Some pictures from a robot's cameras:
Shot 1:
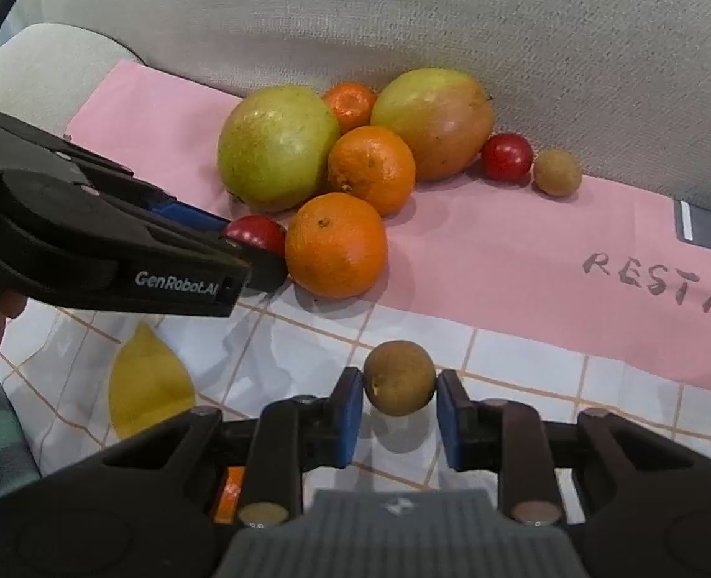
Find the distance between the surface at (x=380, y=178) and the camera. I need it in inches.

8.2 in

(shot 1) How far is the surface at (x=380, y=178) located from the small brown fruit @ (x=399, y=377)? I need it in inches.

4.1 in

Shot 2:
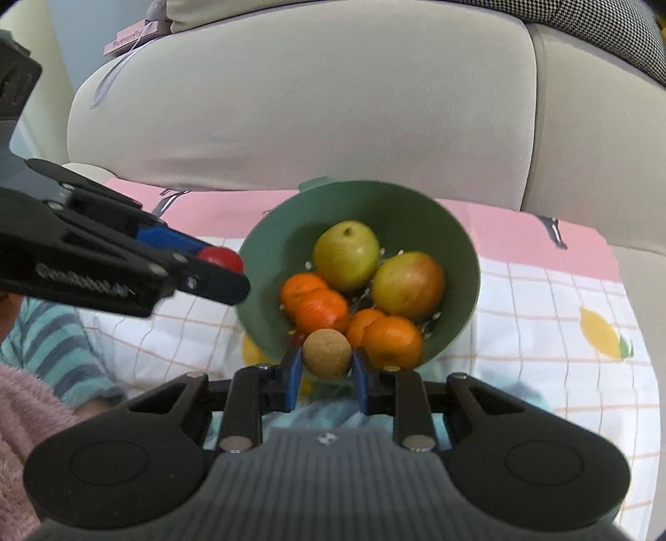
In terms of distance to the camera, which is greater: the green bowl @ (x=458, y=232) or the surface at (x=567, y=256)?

the surface at (x=567, y=256)

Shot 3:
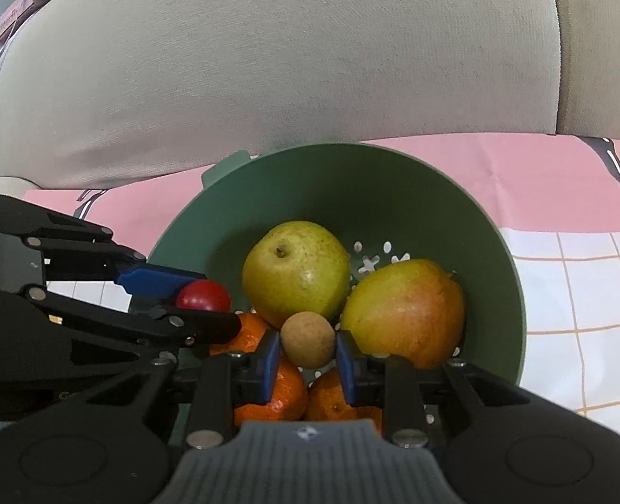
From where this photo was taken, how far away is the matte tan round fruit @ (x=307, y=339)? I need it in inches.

5.1 in

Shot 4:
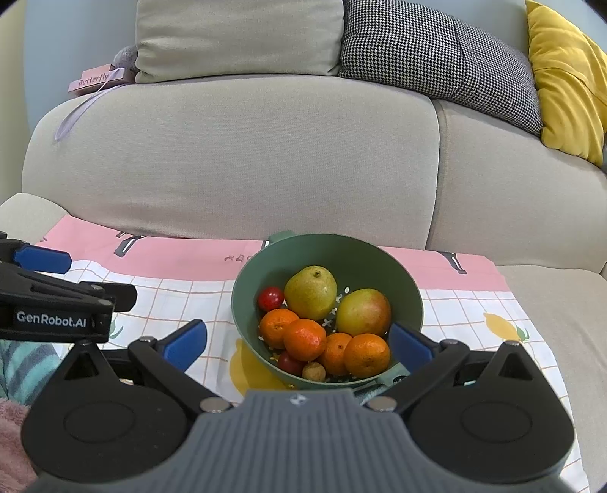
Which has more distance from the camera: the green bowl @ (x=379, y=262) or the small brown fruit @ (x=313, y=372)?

the green bowl

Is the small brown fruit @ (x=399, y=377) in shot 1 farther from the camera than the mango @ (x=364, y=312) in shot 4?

nope

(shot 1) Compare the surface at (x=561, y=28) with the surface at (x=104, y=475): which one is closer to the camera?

the surface at (x=104, y=475)

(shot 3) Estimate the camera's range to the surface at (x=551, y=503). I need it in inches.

1.3 in

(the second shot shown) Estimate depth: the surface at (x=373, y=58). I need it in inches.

12.2 in

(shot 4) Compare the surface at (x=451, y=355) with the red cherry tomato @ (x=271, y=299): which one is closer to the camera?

the surface at (x=451, y=355)

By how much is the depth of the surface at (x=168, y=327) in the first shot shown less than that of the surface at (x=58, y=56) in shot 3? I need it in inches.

2.9 in

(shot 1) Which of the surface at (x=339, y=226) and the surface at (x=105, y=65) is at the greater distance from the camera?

the surface at (x=105, y=65)

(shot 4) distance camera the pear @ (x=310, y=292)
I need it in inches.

11.7 in

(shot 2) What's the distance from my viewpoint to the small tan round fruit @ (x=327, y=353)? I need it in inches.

5.2 in

